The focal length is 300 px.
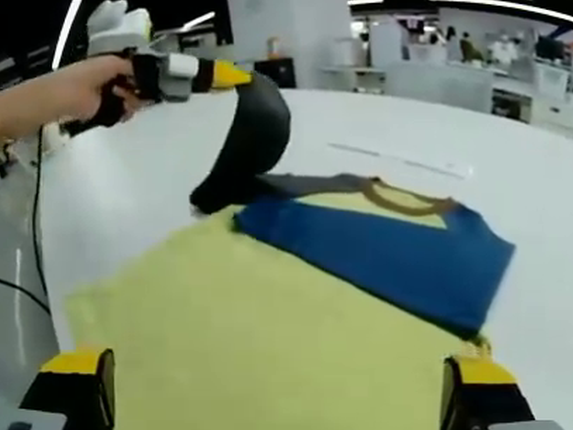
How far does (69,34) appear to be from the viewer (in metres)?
3.233

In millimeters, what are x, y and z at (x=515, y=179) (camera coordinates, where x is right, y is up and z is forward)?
(402, 62, 409)

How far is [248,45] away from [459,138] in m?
3.205

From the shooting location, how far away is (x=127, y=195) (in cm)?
52.0

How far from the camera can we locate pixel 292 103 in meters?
1.009

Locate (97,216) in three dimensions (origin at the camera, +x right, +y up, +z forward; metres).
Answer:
(-0.337, -0.002, 0.461)

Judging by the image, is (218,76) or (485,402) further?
(218,76)

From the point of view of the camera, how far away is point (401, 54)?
7.165ft

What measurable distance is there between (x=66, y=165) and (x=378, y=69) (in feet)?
8.064

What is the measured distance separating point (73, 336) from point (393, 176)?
1.593 ft

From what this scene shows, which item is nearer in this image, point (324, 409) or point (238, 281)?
point (324, 409)

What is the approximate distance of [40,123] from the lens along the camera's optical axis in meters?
0.207

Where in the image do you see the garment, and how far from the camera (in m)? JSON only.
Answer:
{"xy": [370, 281], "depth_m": 0.270}

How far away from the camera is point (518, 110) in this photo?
2.344 metres

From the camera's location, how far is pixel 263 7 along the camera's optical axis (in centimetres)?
275.5

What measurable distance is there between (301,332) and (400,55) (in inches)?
103.46

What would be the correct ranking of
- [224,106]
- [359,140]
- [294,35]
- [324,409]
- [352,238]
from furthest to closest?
[294,35] > [224,106] > [359,140] > [352,238] > [324,409]

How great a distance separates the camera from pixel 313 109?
89.5 cm
